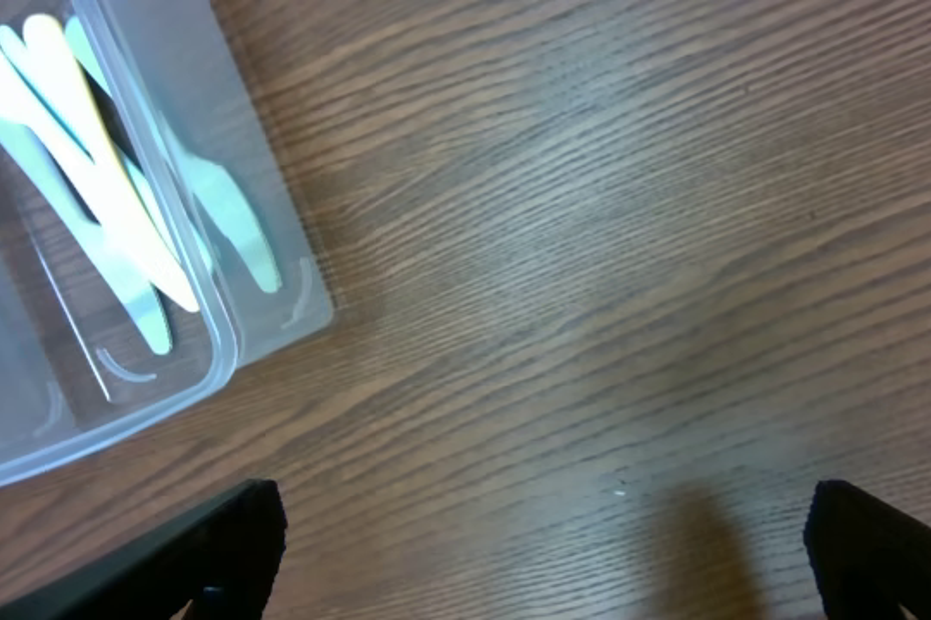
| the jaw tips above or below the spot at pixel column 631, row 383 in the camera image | Below. |
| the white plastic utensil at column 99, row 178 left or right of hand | Left. |
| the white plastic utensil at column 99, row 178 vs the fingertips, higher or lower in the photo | Higher. |
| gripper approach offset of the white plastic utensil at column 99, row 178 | 9 inches. |
